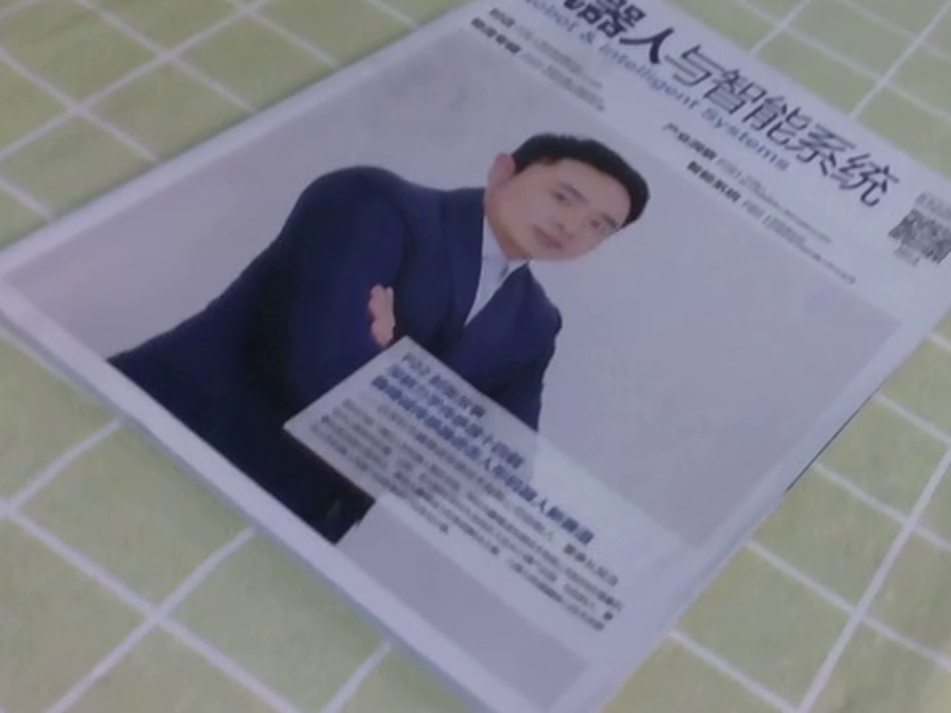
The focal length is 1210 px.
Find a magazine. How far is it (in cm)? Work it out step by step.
Location: (506, 316)
Edge pixels: (296, 94), (780, 497)
Span in pixels = √((780 - 296)² + (497 - 94)²) = 630 px
Real span ≈ 21.3 cm
Distance from the camera = focal length · real span / span in pixels = 1210 · 21.3 / 630 = 40.9 cm
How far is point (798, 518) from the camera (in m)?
0.360
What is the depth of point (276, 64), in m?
0.422
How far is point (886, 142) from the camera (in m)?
0.474
